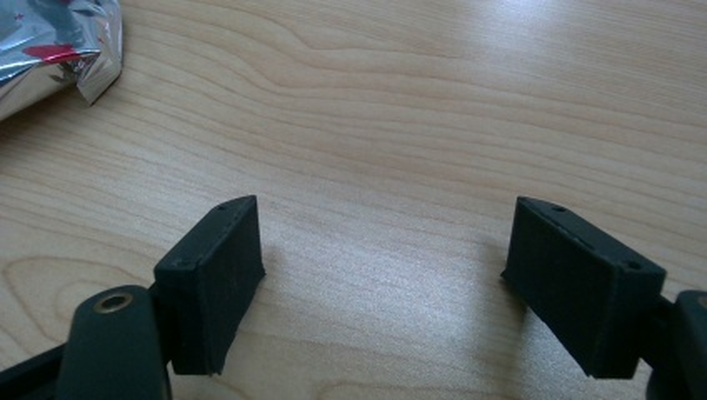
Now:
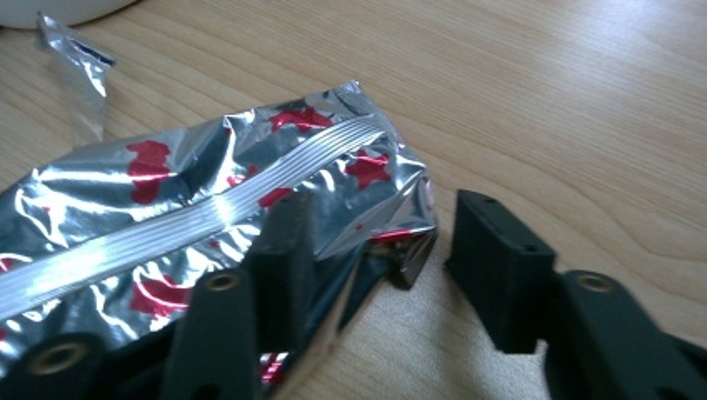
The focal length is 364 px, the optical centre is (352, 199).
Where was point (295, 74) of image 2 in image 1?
out of view
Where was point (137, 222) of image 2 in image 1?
out of view
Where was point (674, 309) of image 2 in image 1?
[320, 77]
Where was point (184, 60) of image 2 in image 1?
out of view
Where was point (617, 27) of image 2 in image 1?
out of view
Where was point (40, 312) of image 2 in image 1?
out of view
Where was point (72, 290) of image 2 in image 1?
out of view
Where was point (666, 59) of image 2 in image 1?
out of view
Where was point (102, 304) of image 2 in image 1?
out of view
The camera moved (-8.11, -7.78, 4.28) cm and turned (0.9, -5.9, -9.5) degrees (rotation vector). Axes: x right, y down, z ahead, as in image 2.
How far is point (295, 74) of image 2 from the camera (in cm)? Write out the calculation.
Match in image 1: out of view, so can't triangulate
Depth by eye ≈ 15.3 cm
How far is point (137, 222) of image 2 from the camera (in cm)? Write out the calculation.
Match in image 1: out of view, so can't triangulate
Depth by eye ≈ 8.3 cm
